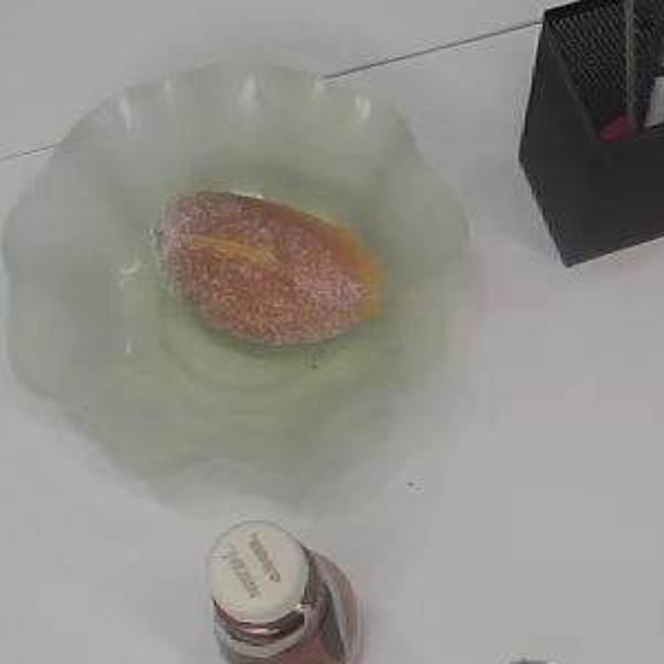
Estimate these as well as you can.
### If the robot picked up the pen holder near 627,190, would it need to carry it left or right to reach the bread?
left

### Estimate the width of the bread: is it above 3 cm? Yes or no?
yes

